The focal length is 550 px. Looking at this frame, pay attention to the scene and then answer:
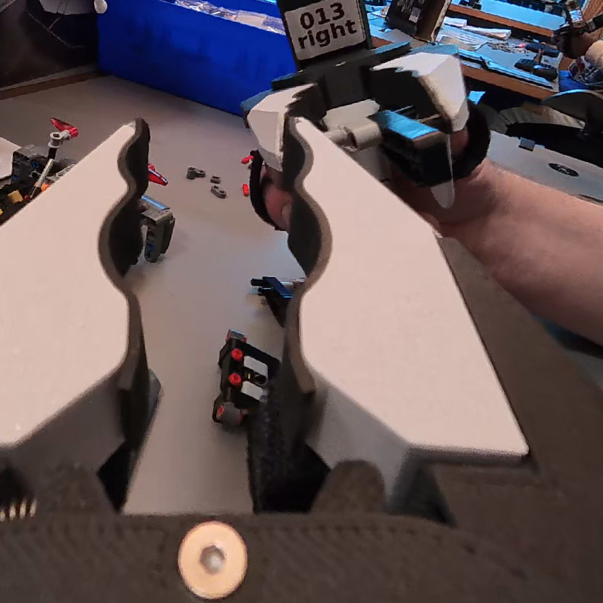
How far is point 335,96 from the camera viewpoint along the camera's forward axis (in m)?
0.26

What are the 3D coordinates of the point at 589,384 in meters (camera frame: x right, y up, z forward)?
(0.035, -0.009, 0.080)

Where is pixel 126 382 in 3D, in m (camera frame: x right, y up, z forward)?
(-0.023, -0.010, 0.072)

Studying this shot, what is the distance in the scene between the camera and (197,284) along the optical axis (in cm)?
33.4

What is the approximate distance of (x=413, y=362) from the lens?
7.8cm

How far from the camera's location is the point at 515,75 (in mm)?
1665

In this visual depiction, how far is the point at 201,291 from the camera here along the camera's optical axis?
33.1 centimetres

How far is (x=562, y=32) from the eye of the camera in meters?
1.86

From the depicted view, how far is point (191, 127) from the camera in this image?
528 mm

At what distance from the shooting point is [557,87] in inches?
65.26

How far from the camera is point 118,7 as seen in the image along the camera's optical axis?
53.2 cm
